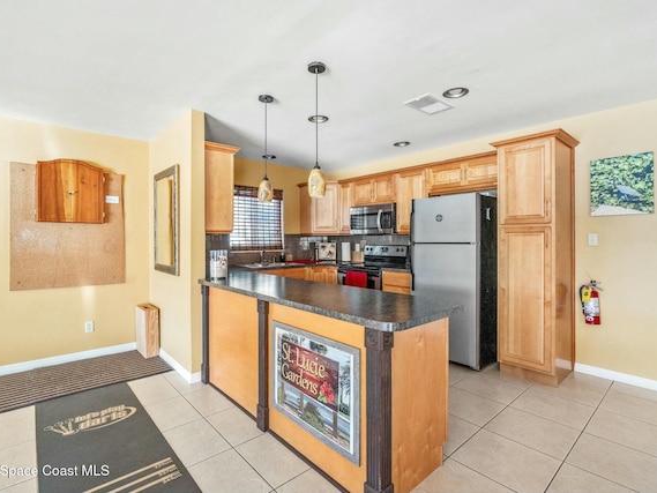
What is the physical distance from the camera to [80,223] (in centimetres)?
367

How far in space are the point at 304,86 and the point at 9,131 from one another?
2968 millimetres

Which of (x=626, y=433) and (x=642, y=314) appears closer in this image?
(x=626, y=433)

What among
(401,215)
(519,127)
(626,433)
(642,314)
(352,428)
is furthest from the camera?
(401,215)

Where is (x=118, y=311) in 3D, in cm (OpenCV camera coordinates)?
(-241, 74, 393)

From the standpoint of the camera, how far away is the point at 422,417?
6.11ft

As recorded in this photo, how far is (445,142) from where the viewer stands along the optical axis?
4.21m

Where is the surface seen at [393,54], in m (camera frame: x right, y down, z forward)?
(0.41, -1.22, 2.21)

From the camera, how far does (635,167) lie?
3094 millimetres

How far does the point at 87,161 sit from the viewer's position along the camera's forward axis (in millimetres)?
3702

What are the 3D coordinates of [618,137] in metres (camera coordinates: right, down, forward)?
(2.61, -0.98, 3.18)

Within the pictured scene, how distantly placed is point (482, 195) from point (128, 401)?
368cm

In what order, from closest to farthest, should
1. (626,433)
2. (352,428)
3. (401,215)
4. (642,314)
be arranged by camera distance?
(352,428) → (626,433) → (642,314) → (401,215)

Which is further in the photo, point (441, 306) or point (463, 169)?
point (463, 169)

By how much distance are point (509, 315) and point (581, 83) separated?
2.04 m

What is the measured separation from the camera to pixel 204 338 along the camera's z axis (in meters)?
3.15

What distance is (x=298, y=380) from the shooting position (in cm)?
205

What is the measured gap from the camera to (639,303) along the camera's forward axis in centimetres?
311

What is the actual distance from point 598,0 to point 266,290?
96.8 inches

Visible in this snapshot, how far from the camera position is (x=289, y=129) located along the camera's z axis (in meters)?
3.68

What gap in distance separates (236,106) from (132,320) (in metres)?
2.77

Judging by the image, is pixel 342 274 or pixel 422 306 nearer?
pixel 422 306

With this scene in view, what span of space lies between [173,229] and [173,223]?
0.19 ft
